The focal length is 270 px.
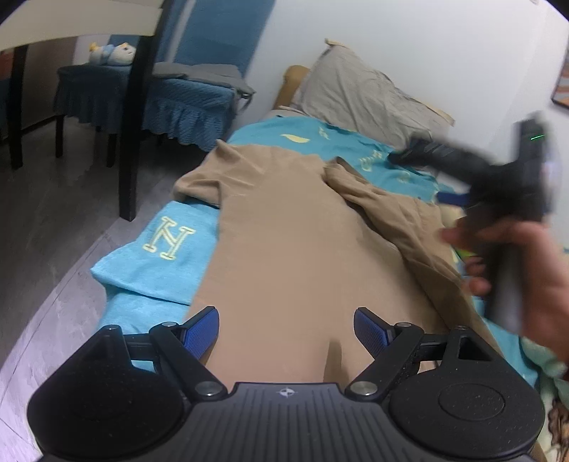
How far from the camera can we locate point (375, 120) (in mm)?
935

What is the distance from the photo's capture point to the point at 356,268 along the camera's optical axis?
276 mm

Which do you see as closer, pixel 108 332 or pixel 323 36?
pixel 108 332

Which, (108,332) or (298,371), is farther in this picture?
(298,371)

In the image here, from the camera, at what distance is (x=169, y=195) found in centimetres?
96.2

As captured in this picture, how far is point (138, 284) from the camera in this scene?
7.92 inches

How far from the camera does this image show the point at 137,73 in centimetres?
49.1

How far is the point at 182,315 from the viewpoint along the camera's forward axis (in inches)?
7.59

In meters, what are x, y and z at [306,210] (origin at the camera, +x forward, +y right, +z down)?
(0.329, 0.023, -0.045)

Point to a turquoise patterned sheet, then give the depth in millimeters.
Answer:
(160, 256), 240 millimeters

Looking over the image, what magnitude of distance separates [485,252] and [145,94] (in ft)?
2.62

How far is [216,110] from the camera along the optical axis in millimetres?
833

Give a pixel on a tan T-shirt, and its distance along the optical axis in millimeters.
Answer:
(285, 241), 273 millimeters

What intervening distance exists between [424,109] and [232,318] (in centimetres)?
120.0

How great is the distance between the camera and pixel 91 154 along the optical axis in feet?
3.16

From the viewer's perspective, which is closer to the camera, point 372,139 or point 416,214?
point 416,214

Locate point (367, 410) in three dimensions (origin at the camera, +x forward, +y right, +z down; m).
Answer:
(0.050, 0.018, 0.038)

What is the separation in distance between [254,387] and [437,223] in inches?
19.90

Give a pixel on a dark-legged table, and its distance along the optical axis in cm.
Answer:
[135,117], 58.1 cm

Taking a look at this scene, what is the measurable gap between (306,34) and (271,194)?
1096 mm
